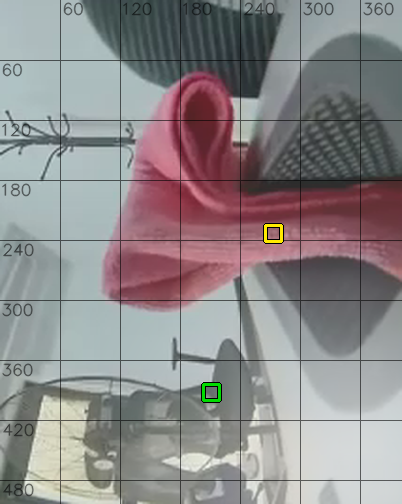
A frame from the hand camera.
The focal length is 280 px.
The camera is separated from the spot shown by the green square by 5.9 feet.
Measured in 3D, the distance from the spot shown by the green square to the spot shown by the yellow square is 6.4 feet.
